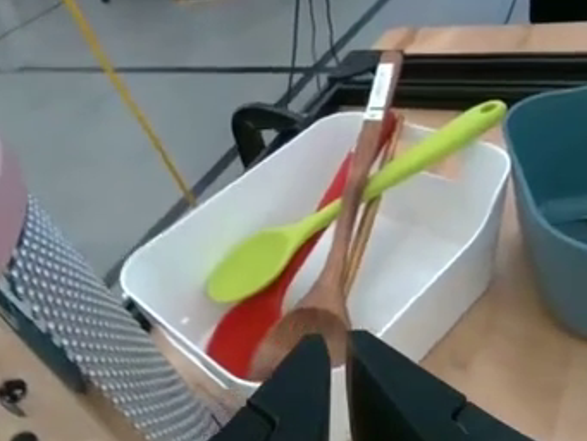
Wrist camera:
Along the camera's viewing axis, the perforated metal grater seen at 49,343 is 0.15 metres out.
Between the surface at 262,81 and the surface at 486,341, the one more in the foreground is the surface at 486,341.
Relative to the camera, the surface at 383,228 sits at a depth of 0.40 metres.
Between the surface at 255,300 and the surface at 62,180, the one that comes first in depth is the surface at 255,300.
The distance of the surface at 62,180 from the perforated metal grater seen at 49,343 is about 2.53 metres.
